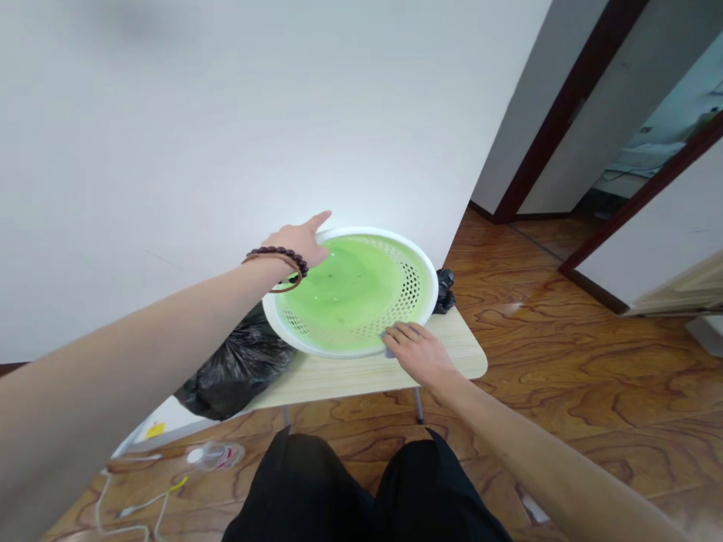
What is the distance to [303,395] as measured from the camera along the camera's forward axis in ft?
1.457

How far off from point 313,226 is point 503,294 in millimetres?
1336

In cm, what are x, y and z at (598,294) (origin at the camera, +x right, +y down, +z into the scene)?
(136.3, 18.2, 130.1)

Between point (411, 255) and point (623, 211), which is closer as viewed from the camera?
point (411, 255)

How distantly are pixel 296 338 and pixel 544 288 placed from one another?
1.579 metres

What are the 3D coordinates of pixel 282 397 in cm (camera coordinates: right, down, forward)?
(-14.4, 30.7, 43.9)

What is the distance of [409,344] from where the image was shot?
352 mm

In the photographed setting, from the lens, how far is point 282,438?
1.314ft

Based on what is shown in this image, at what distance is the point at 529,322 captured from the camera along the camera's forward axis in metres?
1.136

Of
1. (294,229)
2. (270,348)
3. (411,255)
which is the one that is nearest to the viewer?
(294,229)

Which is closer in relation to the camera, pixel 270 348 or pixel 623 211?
pixel 270 348

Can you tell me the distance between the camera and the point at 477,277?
1.429m

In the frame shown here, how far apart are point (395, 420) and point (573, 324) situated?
1068mm

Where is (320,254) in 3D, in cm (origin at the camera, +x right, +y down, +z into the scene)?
(-5.1, -2.7, 30.5)

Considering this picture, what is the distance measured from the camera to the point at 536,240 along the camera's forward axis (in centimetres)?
182.4

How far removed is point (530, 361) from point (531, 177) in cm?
165.0

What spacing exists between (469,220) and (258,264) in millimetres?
2159

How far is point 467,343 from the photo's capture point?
0.538 meters

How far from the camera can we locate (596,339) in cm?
108.1

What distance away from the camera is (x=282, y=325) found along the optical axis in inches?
13.56

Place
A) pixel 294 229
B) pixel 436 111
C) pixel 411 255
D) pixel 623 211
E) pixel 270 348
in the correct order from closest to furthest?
1. pixel 294 229
2. pixel 411 255
3. pixel 270 348
4. pixel 436 111
5. pixel 623 211

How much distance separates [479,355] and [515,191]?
1.942 meters
